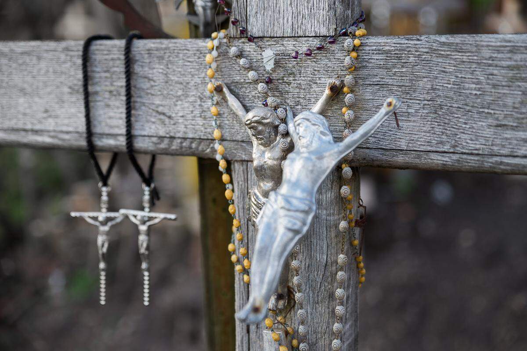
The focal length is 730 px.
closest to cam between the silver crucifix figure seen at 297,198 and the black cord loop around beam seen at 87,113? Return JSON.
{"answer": "silver crucifix figure"}
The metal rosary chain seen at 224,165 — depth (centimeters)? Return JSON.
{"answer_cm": 39.3}
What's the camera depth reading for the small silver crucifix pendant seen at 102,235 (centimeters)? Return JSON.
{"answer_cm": 45.0}
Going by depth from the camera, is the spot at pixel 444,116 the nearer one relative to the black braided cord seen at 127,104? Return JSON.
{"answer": true}
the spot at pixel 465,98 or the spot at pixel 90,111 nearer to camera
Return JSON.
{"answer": "spot at pixel 465,98"}
